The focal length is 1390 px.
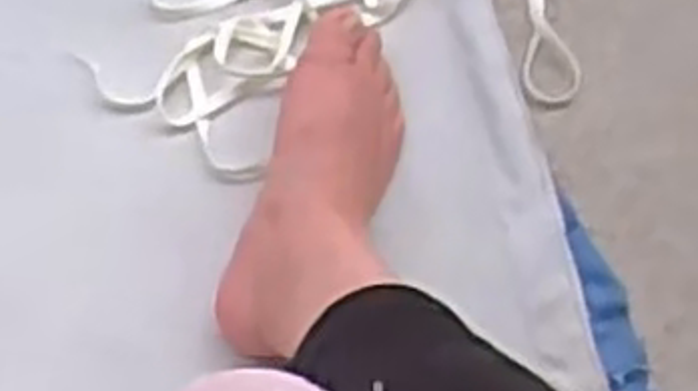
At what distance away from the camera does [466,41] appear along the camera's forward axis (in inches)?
33.05

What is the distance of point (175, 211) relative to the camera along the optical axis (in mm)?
814

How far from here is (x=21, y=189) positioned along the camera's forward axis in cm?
82.5

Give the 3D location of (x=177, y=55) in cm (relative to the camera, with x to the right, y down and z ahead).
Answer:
(-10.4, -8.5, 83.3)

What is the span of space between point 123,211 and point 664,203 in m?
0.315

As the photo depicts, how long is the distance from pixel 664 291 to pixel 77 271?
339 mm

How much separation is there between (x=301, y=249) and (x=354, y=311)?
5.0cm

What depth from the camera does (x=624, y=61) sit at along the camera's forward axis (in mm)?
838

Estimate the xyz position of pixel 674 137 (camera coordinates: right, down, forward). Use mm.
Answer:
(190, -34, 825)

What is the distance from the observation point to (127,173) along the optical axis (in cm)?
82.2

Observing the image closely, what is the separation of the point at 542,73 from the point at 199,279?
239 mm

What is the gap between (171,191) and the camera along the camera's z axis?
0.815 metres

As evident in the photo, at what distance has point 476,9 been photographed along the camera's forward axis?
84.7cm

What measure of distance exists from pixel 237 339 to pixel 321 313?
3.91 inches

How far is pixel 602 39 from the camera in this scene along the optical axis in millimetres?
843

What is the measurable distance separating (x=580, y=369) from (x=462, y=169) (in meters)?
0.132

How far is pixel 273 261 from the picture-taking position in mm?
710

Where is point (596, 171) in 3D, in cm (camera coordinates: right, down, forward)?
(14.4, -1.4, 82.0)
